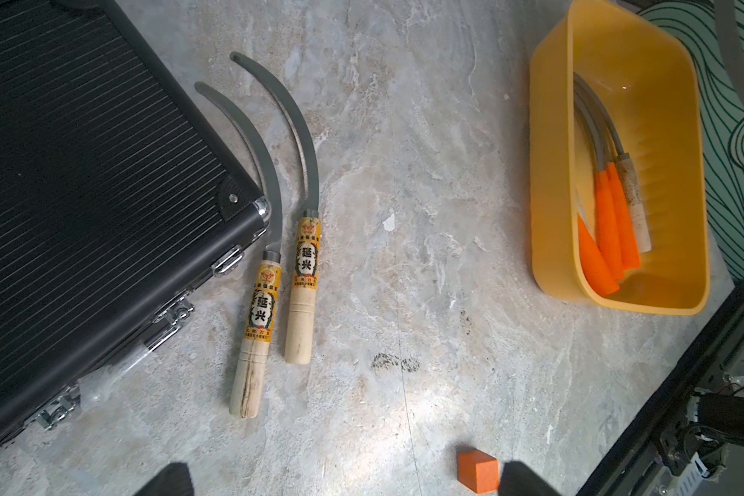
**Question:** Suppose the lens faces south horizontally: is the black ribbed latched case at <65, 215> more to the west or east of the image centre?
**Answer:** east

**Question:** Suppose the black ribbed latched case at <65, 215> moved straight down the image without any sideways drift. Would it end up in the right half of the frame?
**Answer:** no

